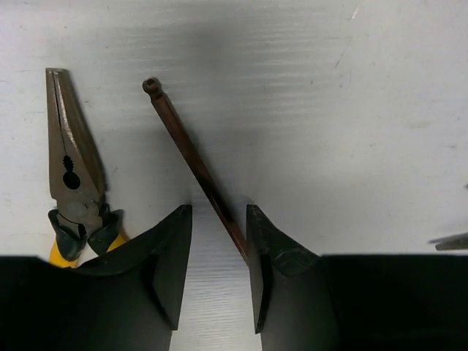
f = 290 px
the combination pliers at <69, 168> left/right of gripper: left
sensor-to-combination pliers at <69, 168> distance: 4.9 in
